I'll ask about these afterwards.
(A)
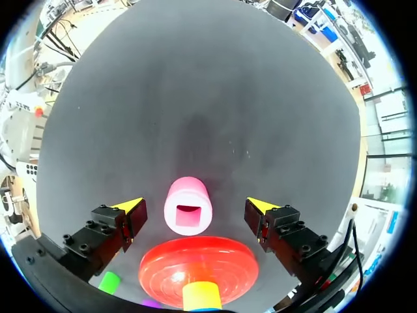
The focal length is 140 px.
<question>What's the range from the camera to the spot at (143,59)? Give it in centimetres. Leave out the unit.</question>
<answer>13.6</answer>
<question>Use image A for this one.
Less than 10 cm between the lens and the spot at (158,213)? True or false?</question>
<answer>false</answer>
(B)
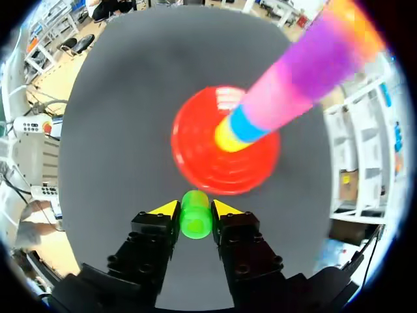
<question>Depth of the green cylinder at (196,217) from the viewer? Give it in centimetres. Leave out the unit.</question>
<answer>9.1</answer>
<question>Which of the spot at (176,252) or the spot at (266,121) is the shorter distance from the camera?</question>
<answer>spot at (266,121)</answer>
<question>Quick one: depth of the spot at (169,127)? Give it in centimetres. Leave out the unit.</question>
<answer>20.8</answer>
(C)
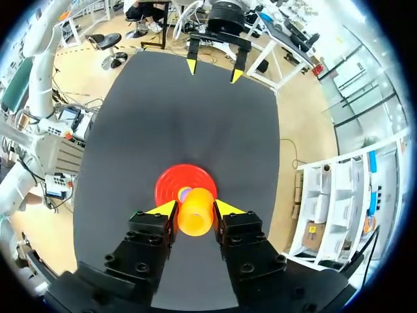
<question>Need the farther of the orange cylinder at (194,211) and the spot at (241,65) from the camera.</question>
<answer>spot at (241,65)</answer>
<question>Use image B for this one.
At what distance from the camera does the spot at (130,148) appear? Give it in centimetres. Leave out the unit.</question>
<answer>19.9</answer>
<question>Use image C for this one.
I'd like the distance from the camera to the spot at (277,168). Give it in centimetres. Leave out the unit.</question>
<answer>44.5</answer>
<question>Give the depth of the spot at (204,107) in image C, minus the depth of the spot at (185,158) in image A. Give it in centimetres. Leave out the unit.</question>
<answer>30.3</answer>
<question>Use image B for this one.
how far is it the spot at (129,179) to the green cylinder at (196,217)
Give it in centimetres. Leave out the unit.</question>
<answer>14.9</answer>
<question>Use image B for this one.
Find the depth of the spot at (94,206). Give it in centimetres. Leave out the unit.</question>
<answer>17.8</answer>
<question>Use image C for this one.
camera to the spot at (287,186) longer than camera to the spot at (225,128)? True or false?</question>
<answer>true</answer>
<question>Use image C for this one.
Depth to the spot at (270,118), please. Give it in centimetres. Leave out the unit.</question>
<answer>49.1</answer>
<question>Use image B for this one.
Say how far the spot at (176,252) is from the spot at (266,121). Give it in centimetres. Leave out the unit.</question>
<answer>22.7</answer>
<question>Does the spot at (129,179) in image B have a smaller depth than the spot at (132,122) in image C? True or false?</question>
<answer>true</answer>
